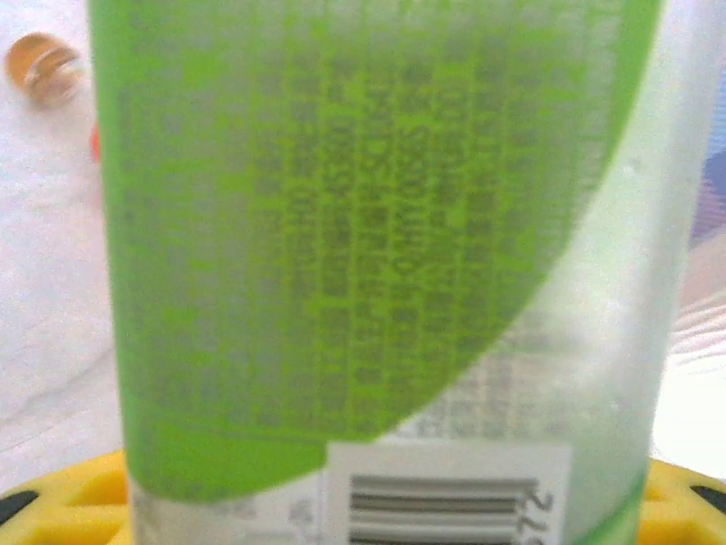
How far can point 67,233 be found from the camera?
0.900 ft

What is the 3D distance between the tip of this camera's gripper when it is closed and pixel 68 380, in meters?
0.219

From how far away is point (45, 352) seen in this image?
9.56 inches

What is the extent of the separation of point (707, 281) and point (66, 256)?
0.501 m

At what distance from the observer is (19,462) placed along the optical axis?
219mm

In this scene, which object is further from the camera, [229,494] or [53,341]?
[53,341]

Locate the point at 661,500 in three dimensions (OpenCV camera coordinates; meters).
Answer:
(0.041, 0.031, 0.060)

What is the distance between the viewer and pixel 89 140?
1.005 ft

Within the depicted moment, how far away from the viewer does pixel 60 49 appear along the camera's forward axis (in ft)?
0.917

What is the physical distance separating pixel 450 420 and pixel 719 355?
444 mm

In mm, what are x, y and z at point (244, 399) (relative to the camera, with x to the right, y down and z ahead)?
(-13, 14, 51)

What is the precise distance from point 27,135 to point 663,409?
0.563 m

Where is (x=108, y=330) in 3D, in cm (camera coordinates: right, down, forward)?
(-14.7, 3.4, 26.2)

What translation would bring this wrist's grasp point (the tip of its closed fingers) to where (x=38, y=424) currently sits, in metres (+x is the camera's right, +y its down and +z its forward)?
(-0.166, 0.042, 0.135)

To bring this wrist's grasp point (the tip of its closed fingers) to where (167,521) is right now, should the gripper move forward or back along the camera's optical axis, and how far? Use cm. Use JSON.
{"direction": "back", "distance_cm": 3.6}

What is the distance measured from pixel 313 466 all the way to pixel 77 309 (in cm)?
26.1

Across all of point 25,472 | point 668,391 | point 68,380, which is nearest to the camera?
point 25,472

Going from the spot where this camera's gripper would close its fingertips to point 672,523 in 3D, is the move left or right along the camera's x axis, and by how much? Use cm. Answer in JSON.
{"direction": "right", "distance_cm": 3.8}

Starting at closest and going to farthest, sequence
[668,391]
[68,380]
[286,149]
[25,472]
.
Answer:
[286,149] < [25,472] < [68,380] < [668,391]

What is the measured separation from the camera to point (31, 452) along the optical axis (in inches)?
8.74

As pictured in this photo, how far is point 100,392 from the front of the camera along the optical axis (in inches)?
9.70

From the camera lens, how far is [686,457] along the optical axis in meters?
0.418

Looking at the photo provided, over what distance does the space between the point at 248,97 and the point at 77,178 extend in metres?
0.303

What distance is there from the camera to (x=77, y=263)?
0.270 m

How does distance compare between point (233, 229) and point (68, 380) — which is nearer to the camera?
point (233, 229)

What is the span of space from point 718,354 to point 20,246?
0.528 m

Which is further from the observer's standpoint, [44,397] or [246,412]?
[44,397]
